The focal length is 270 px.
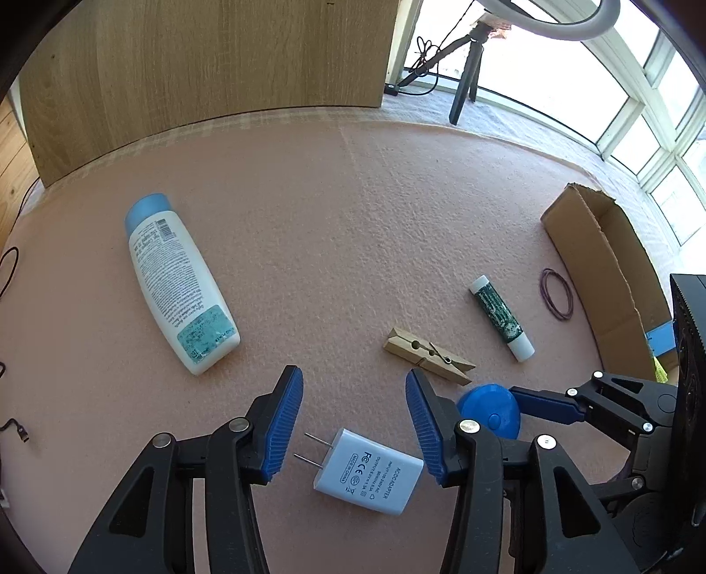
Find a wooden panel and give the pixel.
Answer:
[208, 75]

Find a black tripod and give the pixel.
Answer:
[463,75]

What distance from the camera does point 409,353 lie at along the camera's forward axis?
0.157m

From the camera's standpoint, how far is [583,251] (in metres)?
0.200

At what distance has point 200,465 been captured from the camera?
0.203ft

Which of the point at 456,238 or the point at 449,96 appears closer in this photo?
the point at 456,238

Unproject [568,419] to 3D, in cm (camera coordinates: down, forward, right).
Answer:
(7.4, 11.8, 13.3)

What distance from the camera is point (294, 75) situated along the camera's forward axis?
0.792 ft

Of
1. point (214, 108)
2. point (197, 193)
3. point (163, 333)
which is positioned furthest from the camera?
point (214, 108)

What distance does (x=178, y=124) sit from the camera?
23.8 cm

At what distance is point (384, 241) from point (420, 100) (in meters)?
0.336

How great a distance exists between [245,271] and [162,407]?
106 millimetres

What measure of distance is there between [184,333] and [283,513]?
0.376 ft

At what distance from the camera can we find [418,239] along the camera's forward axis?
0.676 feet

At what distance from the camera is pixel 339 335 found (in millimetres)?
164

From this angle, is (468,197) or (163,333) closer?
(163,333)

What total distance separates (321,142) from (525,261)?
0.769 ft

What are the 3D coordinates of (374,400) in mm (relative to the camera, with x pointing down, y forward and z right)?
(57, 150, 12)

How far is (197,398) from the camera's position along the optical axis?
0.133 m
